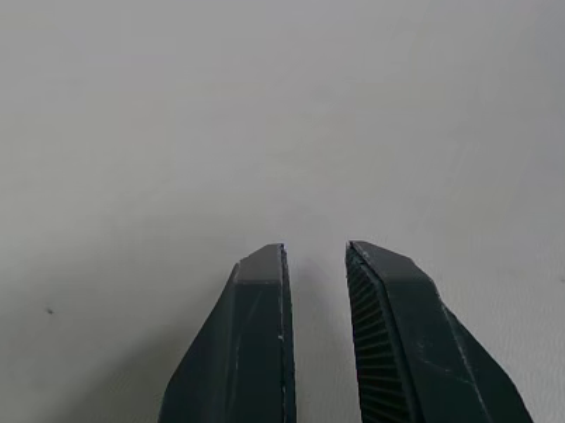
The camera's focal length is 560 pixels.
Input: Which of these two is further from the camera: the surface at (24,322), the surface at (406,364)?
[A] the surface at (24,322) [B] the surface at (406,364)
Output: A
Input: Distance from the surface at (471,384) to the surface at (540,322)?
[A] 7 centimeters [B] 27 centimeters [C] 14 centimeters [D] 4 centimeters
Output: A
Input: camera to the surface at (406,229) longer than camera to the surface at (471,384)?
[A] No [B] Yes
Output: B
